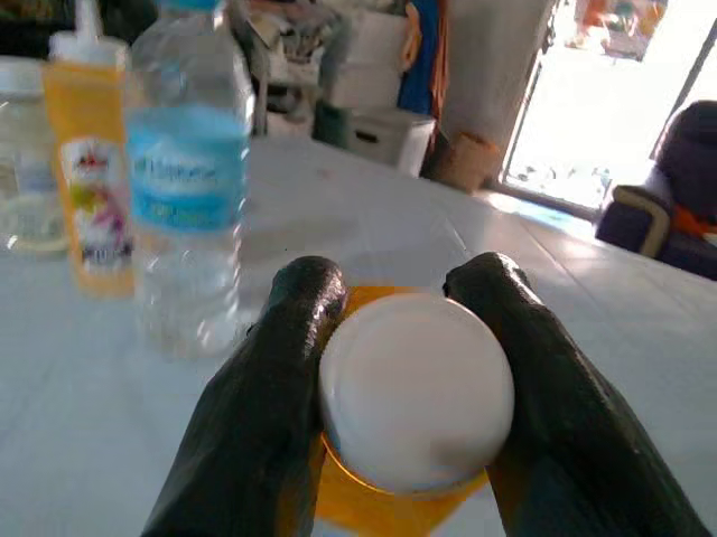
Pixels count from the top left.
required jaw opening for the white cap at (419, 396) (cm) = 2.7
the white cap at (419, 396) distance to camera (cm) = 6.2
